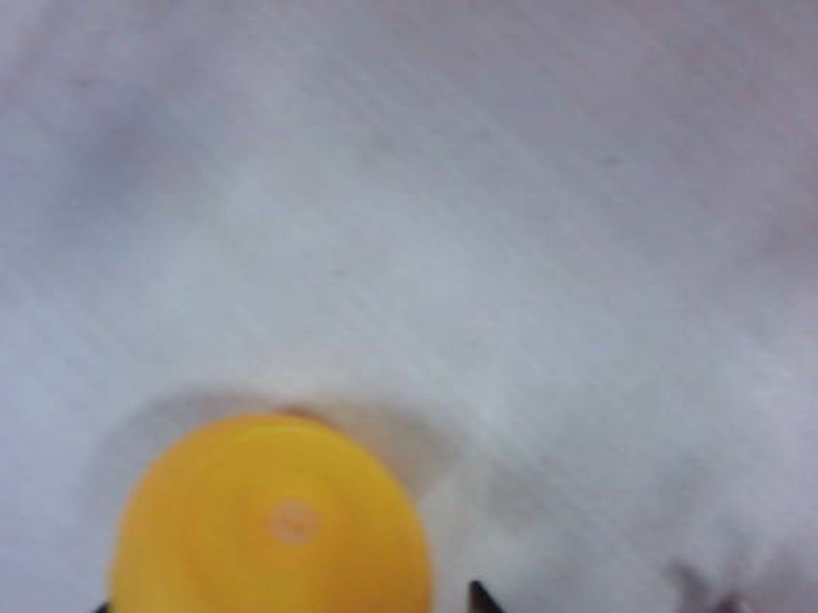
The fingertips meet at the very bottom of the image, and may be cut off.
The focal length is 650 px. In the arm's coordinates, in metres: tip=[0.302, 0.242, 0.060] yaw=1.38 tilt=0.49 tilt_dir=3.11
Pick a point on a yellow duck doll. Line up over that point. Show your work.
Yellow duck doll: pixel (272, 548)
Going straight down, the gripper lands at: (309, 592)
Offset right in the image ≈ -0.004 m
Offset up in the image ≈ 0.009 m
Image right, in the arm's axes = (cos(yaw), sin(yaw)) = (cos(1.38), sin(1.38)) = (0.190, 0.982)
Image up, in the arm's axes = (-sin(yaw), cos(yaw)) = (-0.982, 0.190)
Move = offset right × image right + offset up × image up = -0.004 × (0.190, 0.982) + 0.009 × (-0.982, 0.190) = (-0.010, -0.002) m
Goal = tip + move = (0.302, 0.242) + (-0.010, -0.002) = (0.292, 0.240) m
Length of the move = √((-0.010)² + (-0.002)²) = 0.010 m
Lined up before moving (within 0.02 m)? 0.010 < 0.02, so yes
